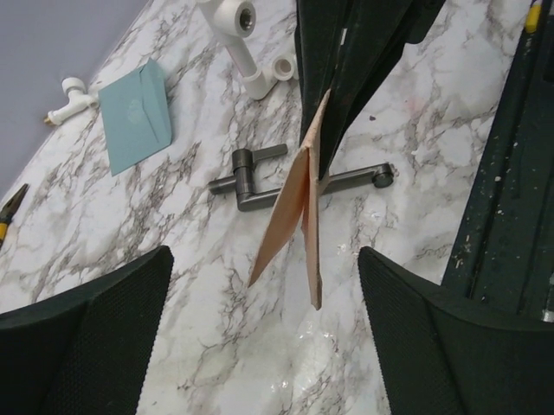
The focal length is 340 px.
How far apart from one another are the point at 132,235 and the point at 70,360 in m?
0.442

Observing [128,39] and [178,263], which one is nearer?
[178,263]

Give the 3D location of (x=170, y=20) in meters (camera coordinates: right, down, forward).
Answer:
(-0.223, -0.389, 0.682)

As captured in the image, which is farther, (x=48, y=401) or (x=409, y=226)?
(x=409, y=226)

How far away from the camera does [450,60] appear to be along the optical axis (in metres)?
0.456

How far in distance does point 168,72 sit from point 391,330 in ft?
2.081

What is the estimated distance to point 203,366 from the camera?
0.385 metres

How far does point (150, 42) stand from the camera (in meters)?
0.670

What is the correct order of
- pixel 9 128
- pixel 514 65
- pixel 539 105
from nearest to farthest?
1. pixel 539 105
2. pixel 514 65
3. pixel 9 128

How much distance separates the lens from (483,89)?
42.6 centimetres

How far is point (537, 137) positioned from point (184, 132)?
1.560ft

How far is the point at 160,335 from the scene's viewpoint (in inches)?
16.32

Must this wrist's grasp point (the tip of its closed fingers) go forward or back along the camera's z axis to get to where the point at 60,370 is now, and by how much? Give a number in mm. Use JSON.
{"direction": "back", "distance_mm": 75}

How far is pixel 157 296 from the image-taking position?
13.4 centimetres

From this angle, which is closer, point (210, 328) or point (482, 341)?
point (482, 341)

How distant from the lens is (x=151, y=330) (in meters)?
0.126

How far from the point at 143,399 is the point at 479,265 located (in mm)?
402

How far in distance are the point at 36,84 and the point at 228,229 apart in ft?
1.574

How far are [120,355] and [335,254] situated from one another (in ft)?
1.028

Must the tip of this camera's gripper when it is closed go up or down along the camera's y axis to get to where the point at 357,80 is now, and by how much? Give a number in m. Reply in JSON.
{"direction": "up", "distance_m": 0.065}

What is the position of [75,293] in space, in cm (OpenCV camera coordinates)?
(-5.7, 2.3, 9.5)

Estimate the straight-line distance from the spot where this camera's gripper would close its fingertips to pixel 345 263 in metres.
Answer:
0.254

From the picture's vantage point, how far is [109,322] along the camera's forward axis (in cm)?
9.5

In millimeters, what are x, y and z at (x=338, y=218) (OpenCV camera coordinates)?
(71, 8, 411)

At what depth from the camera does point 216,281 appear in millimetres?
422

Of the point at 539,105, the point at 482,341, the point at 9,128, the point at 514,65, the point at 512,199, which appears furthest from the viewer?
the point at 9,128

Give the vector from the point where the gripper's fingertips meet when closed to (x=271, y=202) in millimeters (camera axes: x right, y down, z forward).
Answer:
(-4, -30, 282)
